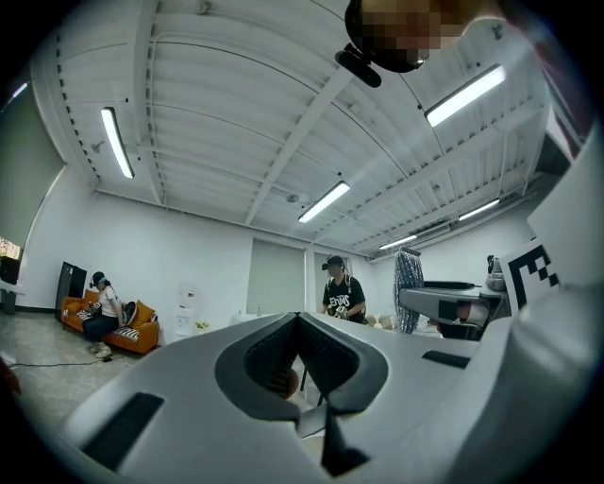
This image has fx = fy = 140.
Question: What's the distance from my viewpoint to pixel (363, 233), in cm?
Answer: 378.2 cm

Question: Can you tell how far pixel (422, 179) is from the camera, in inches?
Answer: 65.6 in

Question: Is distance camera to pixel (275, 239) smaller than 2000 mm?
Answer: No

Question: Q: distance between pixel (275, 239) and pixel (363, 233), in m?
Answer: 2.438 m

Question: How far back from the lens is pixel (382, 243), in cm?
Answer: 417.3 cm

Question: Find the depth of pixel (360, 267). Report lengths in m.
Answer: 4.828 m

